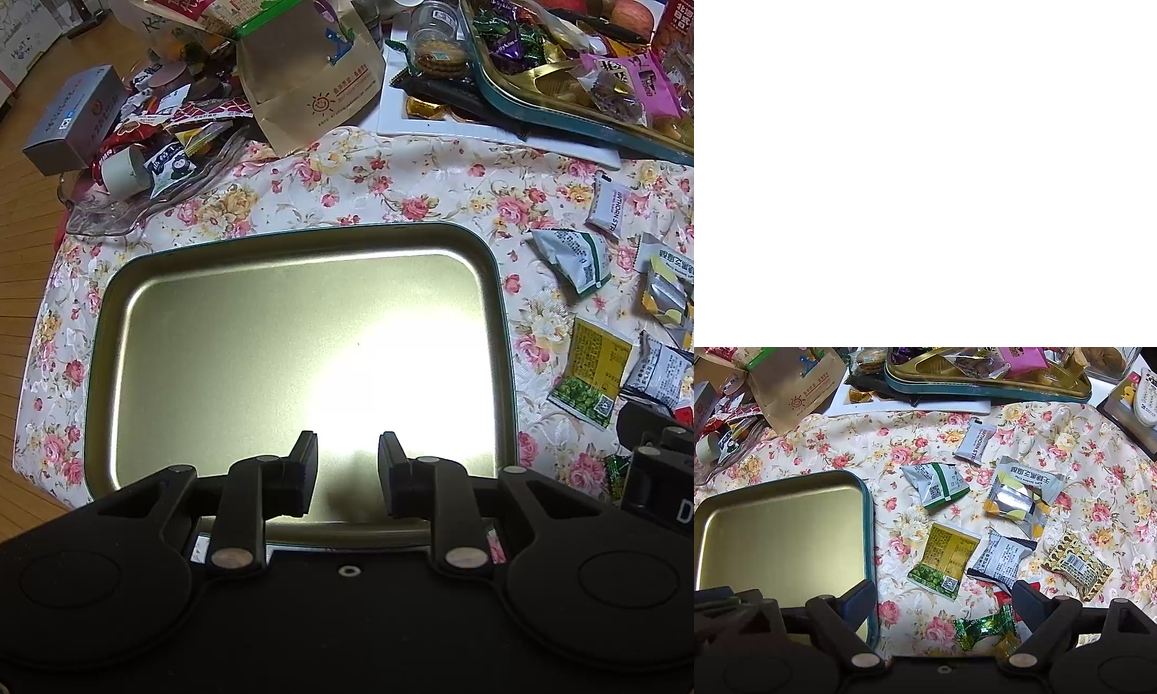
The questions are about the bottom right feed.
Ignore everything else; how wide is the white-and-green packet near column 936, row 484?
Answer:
4.7cm
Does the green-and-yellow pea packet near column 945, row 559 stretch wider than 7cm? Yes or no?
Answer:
No
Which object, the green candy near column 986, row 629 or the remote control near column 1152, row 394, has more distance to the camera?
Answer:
The remote control
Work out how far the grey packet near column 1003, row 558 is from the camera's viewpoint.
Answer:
24.4cm
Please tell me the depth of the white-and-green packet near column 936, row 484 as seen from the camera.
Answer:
26.6cm
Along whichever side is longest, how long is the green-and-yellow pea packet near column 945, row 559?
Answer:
6.8cm
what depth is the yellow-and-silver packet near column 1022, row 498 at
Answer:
26.9cm
